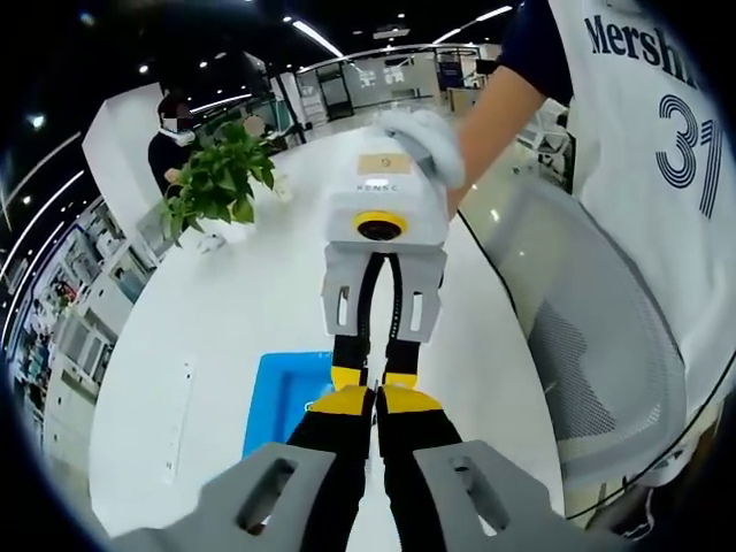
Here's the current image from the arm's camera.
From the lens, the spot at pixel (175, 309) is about 0.508 m away.
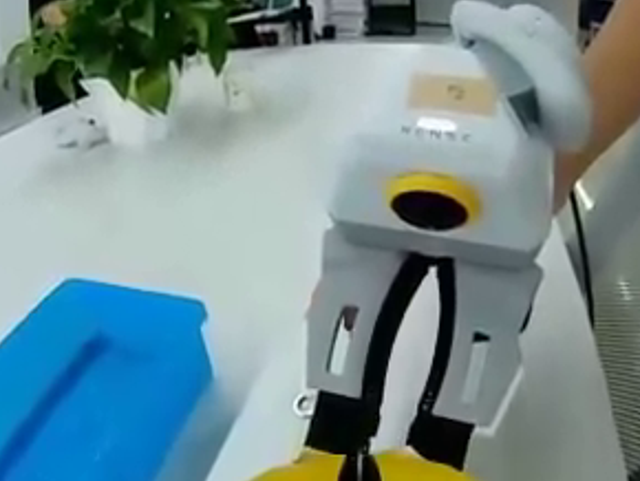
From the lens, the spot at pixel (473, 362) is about 0.152 m away.
